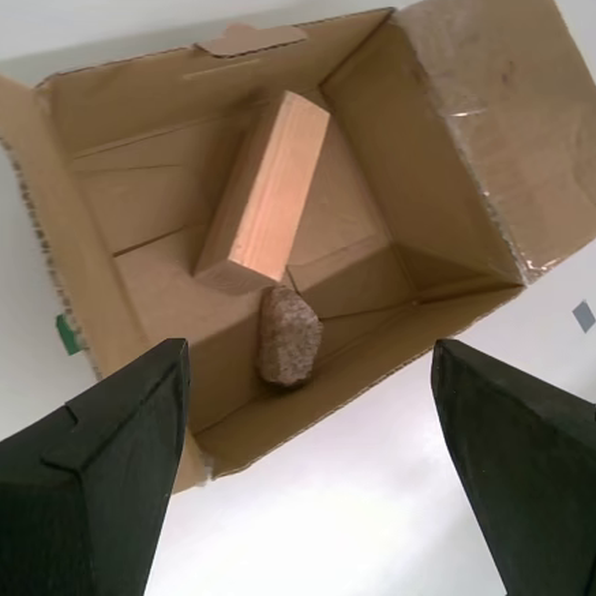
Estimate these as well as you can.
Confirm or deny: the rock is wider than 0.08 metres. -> No
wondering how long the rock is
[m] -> 0.064 metres
